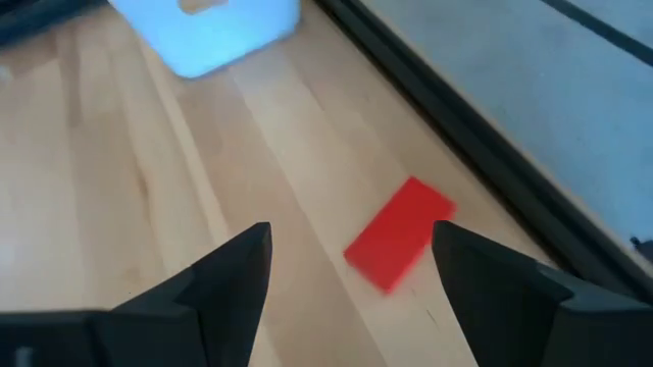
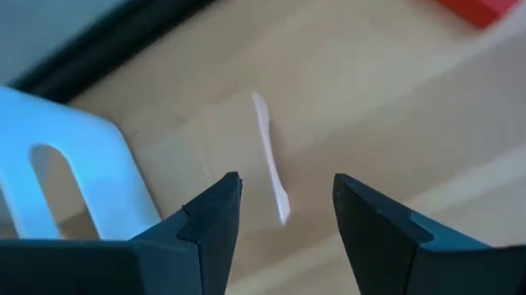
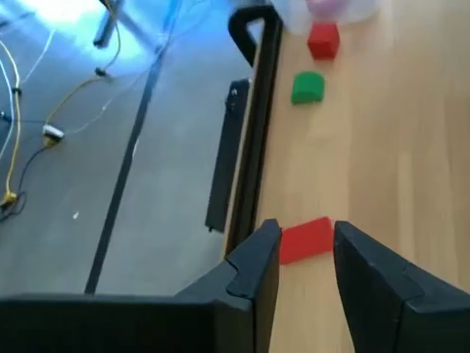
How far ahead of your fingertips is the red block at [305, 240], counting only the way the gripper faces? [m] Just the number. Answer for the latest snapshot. 0.171
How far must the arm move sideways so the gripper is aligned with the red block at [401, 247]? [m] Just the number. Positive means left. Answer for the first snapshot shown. -0.030
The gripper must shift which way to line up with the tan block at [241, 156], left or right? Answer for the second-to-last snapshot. left
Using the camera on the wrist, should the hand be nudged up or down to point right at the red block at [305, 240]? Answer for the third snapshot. down
